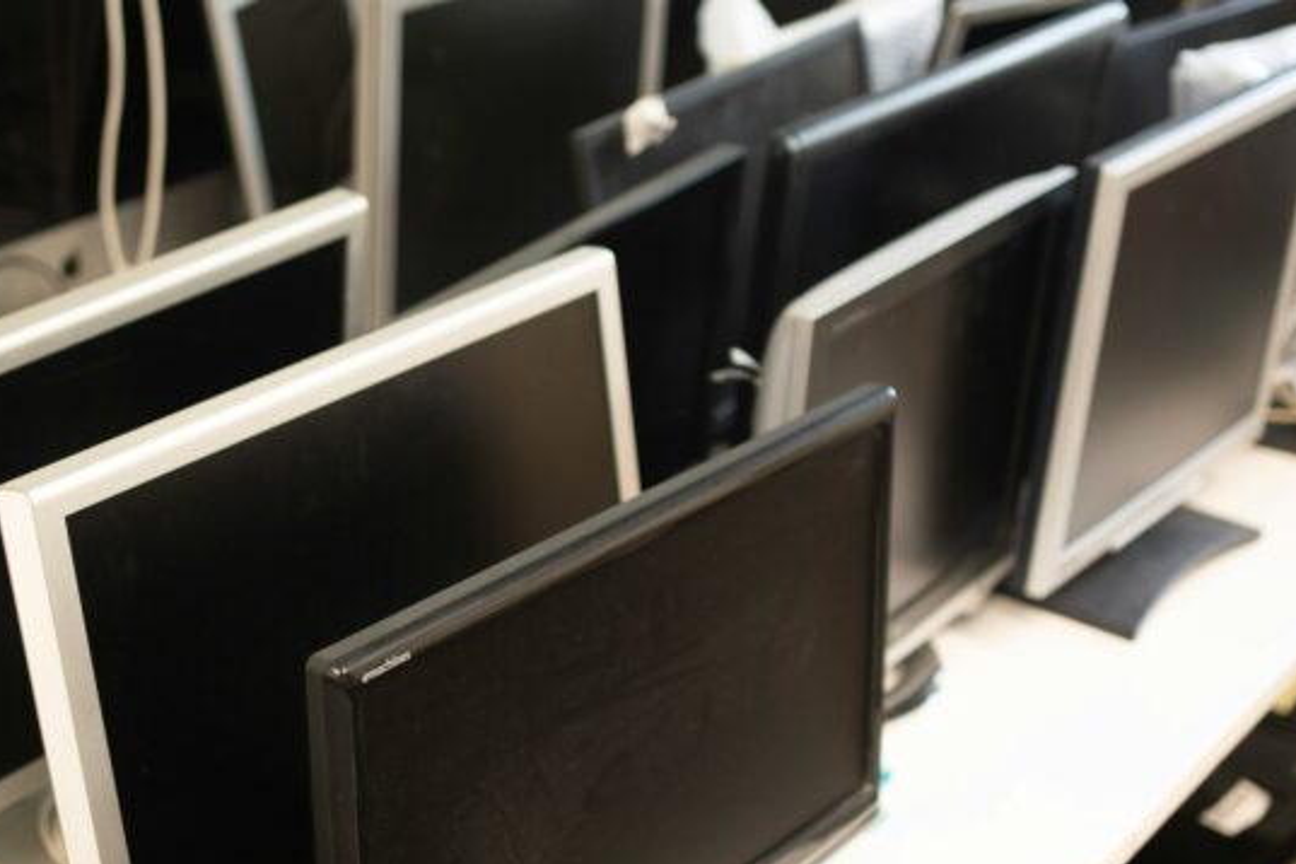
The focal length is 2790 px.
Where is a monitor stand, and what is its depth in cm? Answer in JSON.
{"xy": [1145, 570], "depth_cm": 240.3}
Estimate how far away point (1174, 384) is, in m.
2.345
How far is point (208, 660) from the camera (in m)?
1.706
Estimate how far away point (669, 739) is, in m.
1.783
